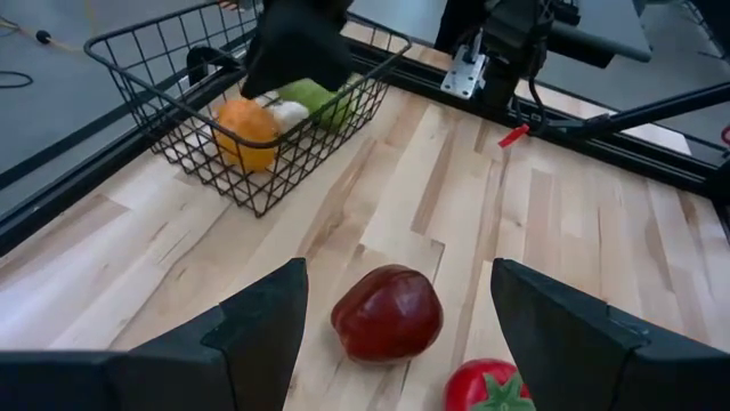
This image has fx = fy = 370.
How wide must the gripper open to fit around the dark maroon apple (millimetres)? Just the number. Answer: 81
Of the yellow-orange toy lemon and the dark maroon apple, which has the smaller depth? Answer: dark maroon apple
